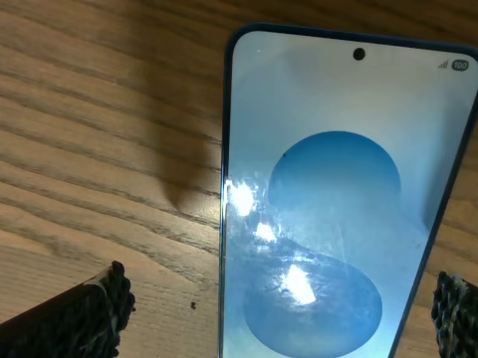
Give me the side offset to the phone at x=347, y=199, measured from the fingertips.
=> right 2.2 cm
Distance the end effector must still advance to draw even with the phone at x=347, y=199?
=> 2.3 cm
